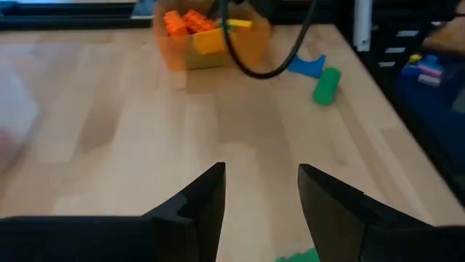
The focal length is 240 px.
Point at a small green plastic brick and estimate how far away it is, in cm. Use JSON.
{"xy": [328, 82], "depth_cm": 35.9}
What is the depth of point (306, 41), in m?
0.48
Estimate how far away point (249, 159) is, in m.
0.30
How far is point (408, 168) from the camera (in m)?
0.30
